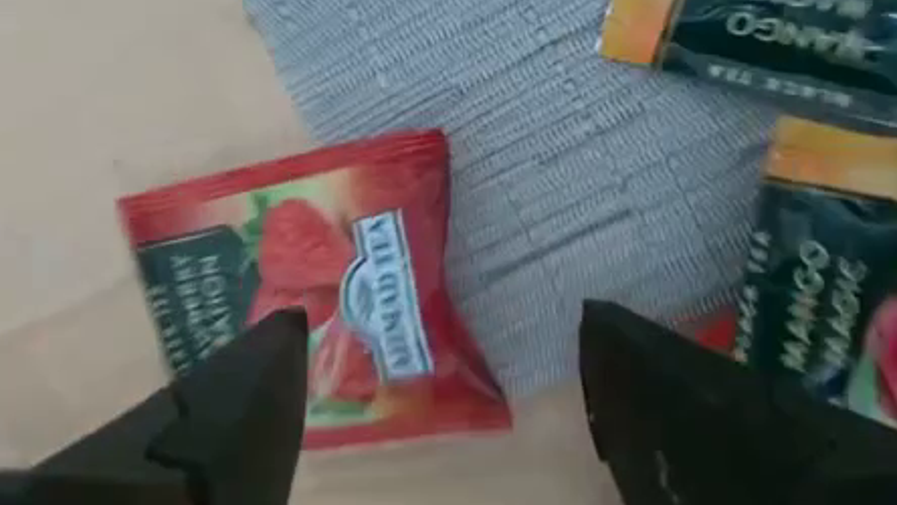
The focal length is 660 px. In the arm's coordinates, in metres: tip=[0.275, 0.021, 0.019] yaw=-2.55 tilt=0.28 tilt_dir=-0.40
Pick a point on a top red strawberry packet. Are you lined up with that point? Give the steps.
Top red strawberry packet: at (312, 231)
Where the gripper would land: (446, 281)
Error right in the image ≈ -0.029 m
Error up in the image ≈ 0.010 m
Image right, in the arm's axes = (cos(yaw), sin(yaw)) = (cos(-2.55), sin(-2.55)) = (-0.830, -0.558)
Image up, in the arm's axes = (-sin(yaw), cos(yaw)) = (0.558, -0.830)
Move = error right × image right + error up × image up = -0.029 × (-0.830, -0.558) + 0.010 × (0.558, -0.830) = (0.030, 0.008) m
Target = tip + move = (0.275, 0.021) + (0.030, 0.008) = (0.305, 0.029) m
Distance to move = √(0.030² + 0.008²) = 0.031 m
Lined up (within 0.02 m)? 0.031 ≥ 0.02, so no
